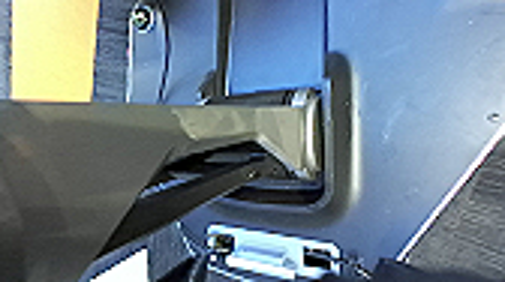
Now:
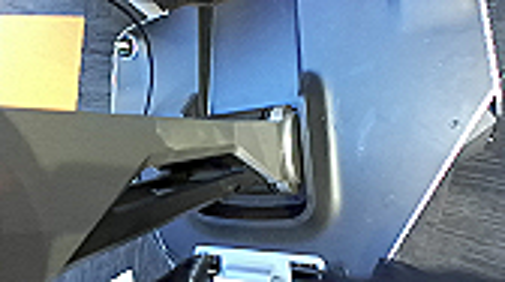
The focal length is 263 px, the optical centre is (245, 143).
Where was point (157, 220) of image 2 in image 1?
[180, 212]
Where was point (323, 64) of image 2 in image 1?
[350, 45]
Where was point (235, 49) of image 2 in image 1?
[257, 24]
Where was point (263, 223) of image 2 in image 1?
[278, 207]
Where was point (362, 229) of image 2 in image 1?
[380, 219]
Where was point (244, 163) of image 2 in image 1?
[266, 151]
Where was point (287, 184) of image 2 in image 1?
[305, 171]
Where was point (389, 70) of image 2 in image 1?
[425, 54]
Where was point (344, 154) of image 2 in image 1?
[367, 142]
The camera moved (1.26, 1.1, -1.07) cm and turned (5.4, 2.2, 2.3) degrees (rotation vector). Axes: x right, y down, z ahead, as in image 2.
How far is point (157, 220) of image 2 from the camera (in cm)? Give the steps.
Same point in image 1: (180, 212)
Lens distortion: small
Corrected for the turn = (180, 212) rotated by (-5.4, -2.2, -2.3) degrees = (170, 243)
Parallax in y = 243 − 220 = 23 px
Pixels from centre = 243 − 143 = 100 px
Depth = (focal length × move down − pixels from centre × move ahead) ÷ parallax = (263 × 1.1 − 100 × (-1.07)) ÷ 23 = (289.3 − (-107)) ÷ 23 = 396.3 ÷ 23 = 17.2 cm
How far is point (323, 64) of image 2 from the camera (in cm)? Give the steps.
Same point in image 1: (350, 45)
Lens distortion: small
Corrected for the turn = (350, 45) rotated by (-5.4, -2.2, -2.3) degrees = (332, 70)
Parallax in x = 332 − 323 = 9 px, too small to triangulate
Estimated depth ≈ 39.8 cm
